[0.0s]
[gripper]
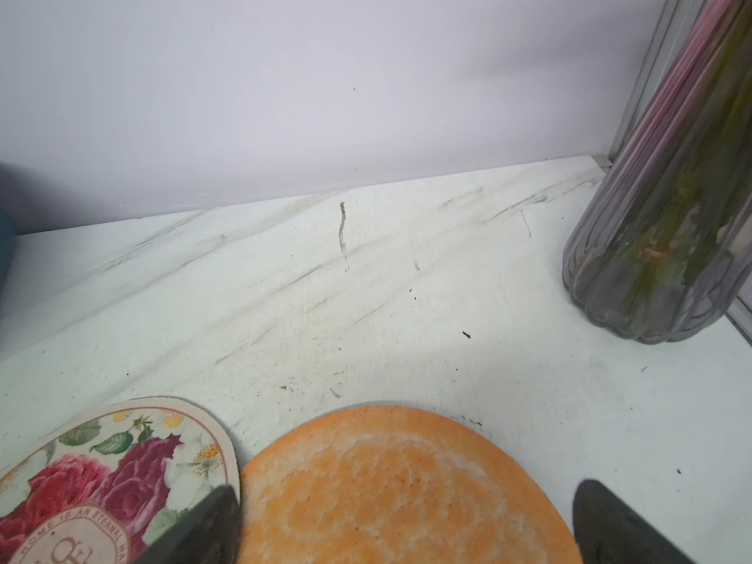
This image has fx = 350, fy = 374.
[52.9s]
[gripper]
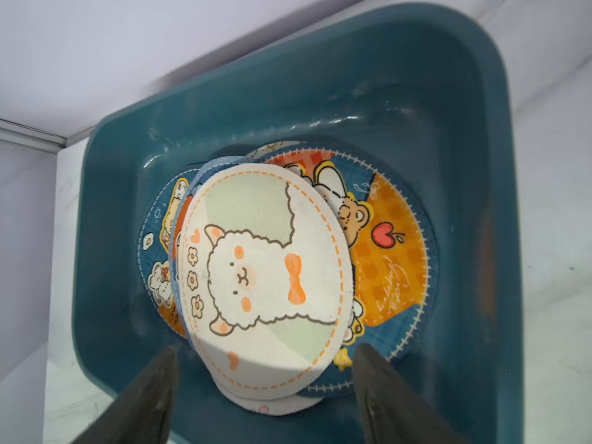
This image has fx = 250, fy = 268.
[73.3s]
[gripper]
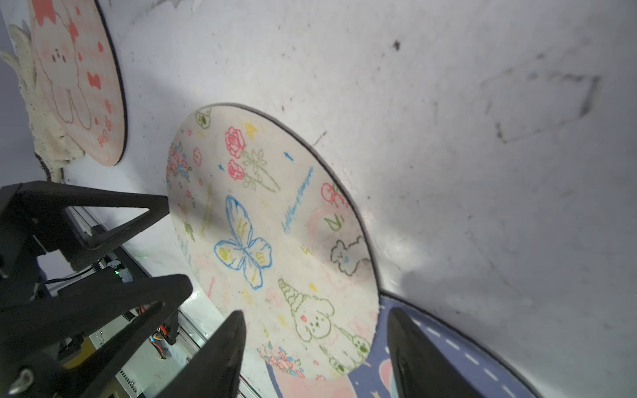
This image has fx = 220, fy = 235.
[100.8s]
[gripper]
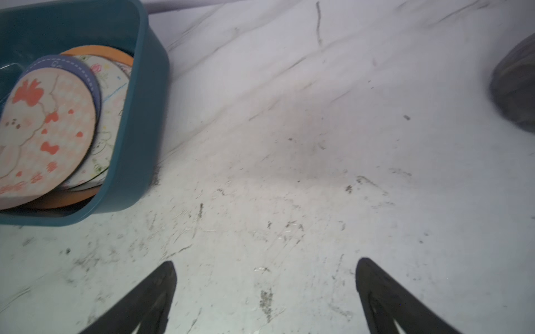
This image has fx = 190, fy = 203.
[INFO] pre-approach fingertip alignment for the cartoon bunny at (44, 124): 28.2 cm to the left and 2.4 cm up
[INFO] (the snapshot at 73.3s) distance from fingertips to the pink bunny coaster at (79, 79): 29.3 cm
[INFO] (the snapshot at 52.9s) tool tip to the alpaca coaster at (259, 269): 10.2 cm
